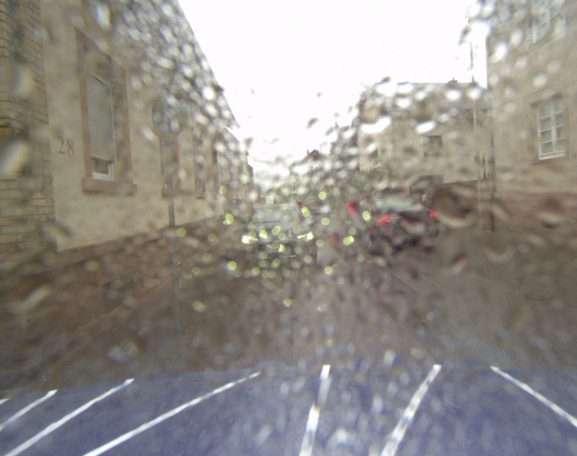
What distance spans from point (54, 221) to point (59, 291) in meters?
0.76

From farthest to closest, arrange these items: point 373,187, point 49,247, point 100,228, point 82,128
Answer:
point 373,187
point 100,228
point 82,128
point 49,247

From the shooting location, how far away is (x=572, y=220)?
21.6 ft

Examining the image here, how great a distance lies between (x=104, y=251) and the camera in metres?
4.94

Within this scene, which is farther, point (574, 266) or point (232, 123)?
point (232, 123)

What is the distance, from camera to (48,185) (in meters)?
3.87

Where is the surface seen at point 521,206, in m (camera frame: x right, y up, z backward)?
(6.40, 0.59, -8.21)

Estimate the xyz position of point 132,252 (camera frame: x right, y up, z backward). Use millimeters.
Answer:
(-2394, -356, -5573)

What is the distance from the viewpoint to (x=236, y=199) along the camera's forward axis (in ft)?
88.1

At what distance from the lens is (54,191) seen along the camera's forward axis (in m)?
3.98

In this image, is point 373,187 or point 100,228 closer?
point 100,228

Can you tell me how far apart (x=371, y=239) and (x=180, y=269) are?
463cm

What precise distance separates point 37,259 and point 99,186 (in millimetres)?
1973

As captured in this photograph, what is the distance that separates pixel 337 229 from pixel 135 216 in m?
11.4

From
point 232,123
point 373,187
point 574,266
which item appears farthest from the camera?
point 373,187

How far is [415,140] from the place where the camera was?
64.2 ft

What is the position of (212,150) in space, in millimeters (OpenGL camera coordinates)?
(-2822, 3032, -13025)

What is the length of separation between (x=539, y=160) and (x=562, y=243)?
2.22m

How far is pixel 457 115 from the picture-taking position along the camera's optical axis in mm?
19547

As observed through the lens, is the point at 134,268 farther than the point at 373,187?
No

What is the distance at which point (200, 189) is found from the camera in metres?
10.5

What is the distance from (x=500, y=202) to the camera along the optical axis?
908 cm

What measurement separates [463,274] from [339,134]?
75.9 ft
